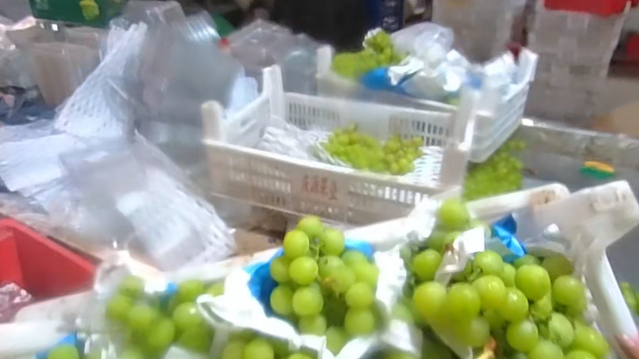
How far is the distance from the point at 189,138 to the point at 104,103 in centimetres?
31.9

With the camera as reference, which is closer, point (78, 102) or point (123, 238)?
point (123, 238)

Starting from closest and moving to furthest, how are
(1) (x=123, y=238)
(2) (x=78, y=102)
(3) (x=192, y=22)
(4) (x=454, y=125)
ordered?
1. (1) (x=123, y=238)
2. (4) (x=454, y=125)
3. (2) (x=78, y=102)
4. (3) (x=192, y=22)

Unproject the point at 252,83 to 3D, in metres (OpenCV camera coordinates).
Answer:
(-0.215, -0.304, 1.386)

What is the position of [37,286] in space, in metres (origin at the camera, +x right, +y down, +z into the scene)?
(-0.701, 0.266, 1.066)

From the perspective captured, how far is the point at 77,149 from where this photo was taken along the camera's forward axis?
1.234m

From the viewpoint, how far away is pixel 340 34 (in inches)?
99.62

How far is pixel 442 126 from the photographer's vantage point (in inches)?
45.62

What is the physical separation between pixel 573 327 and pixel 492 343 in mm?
85

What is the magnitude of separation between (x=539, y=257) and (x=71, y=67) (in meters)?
1.353

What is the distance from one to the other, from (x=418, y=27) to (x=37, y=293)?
1334 millimetres

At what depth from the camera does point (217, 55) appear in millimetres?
1200

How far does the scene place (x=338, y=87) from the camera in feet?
4.557

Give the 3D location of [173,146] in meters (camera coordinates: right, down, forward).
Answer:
(-0.401, -0.091, 1.191)

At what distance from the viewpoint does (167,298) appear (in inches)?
15.90

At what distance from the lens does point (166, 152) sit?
46.41 inches

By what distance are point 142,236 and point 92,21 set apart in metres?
0.918

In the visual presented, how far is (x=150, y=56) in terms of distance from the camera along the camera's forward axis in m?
1.251

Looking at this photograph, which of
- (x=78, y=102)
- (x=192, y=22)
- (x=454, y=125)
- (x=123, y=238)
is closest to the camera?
(x=123, y=238)

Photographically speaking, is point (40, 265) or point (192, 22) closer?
point (40, 265)

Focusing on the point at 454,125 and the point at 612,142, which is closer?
the point at 454,125

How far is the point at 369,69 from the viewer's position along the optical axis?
123.1 centimetres

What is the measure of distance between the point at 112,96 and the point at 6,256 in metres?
0.534
